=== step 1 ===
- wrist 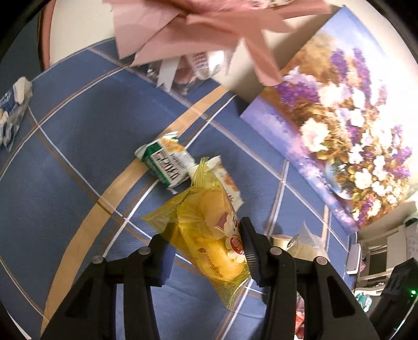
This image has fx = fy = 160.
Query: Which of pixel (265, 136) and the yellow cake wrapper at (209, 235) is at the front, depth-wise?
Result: The yellow cake wrapper at (209, 235)
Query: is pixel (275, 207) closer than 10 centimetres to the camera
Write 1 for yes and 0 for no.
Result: 0
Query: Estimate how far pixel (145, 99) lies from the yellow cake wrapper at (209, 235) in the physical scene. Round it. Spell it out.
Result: Twenty-six centimetres
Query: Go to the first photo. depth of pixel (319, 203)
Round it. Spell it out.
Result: Thirty-six centimetres
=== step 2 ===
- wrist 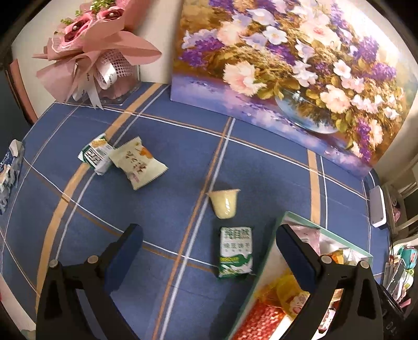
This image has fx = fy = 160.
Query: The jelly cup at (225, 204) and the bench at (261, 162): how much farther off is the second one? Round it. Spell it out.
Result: Eight centimetres
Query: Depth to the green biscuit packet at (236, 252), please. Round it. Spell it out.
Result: Eighteen centimetres
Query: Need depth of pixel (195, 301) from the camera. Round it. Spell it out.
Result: Sixteen centimetres
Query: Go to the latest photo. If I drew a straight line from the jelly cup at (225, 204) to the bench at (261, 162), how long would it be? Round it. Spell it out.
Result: Thirteen centimetres
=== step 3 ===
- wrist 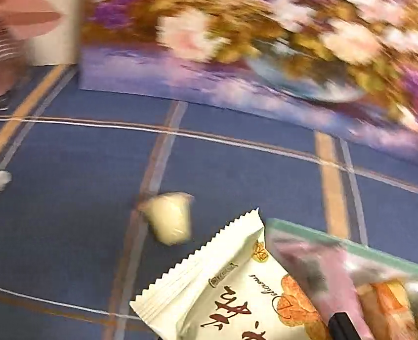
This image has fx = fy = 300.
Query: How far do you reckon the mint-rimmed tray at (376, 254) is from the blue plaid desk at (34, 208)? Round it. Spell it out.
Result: Thirty-five centimetres
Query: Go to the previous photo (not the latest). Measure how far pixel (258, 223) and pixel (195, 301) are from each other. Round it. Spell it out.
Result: Fourteen centimetres
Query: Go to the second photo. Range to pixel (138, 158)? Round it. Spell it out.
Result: Twenty-three centimetres
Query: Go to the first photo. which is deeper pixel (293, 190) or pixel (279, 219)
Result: Pixel (293, 190)
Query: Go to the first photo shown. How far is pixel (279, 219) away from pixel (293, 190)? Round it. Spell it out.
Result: Nine centimetres
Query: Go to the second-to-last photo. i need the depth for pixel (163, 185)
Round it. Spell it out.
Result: Twenty-four centimetres
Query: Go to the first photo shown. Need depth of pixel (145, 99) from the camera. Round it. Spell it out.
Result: Twenty-five centimetres
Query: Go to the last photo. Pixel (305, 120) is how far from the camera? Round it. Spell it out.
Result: Forty-one centimetres
